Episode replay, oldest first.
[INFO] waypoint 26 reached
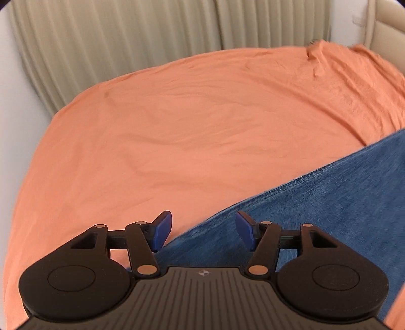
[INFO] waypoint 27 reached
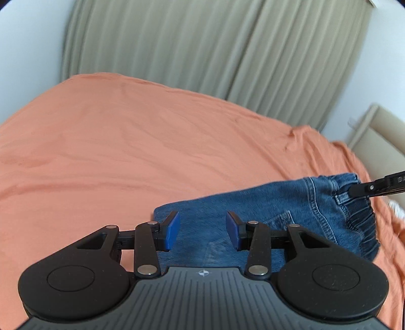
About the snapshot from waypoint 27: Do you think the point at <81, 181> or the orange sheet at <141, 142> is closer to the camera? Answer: point at <81, 181>
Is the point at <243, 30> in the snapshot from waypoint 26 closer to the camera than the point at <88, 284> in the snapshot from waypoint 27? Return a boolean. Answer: false
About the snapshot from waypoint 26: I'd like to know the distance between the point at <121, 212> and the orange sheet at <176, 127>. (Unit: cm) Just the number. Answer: 20.6
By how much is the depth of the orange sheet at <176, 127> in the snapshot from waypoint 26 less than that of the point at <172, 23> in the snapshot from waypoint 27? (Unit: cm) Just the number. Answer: 58.6
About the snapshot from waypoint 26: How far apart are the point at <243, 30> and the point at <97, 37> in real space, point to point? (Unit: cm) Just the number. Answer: 101.9
